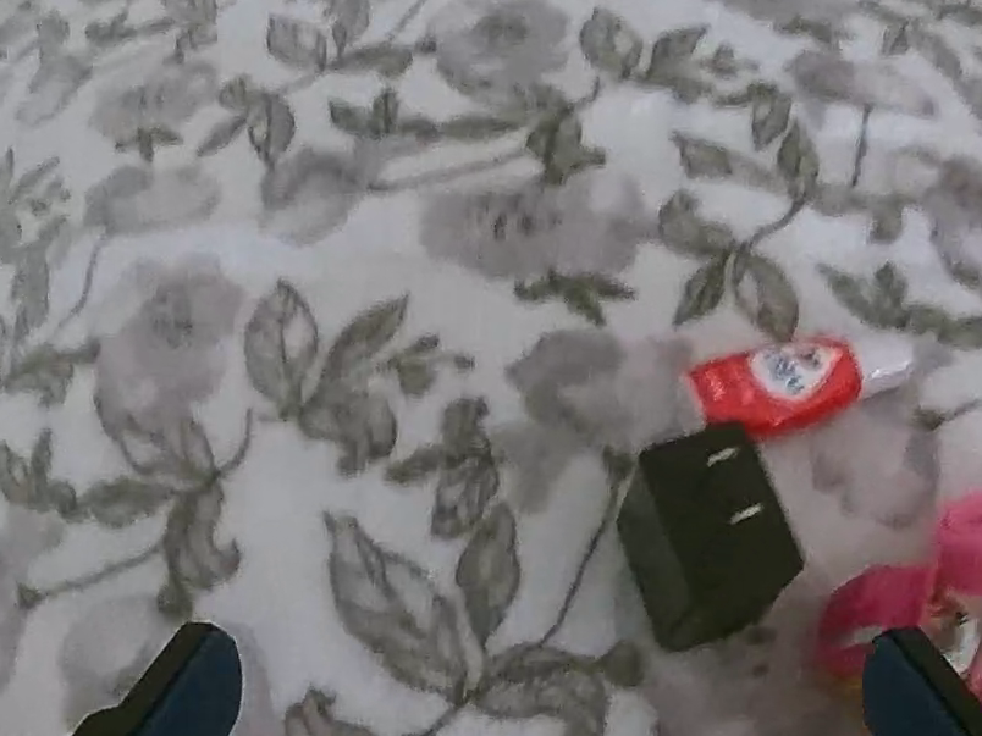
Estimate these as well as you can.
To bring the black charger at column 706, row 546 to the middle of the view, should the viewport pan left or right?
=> right
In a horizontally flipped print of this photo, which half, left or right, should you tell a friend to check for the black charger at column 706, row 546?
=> left
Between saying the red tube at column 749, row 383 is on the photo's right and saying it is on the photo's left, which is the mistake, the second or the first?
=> the second
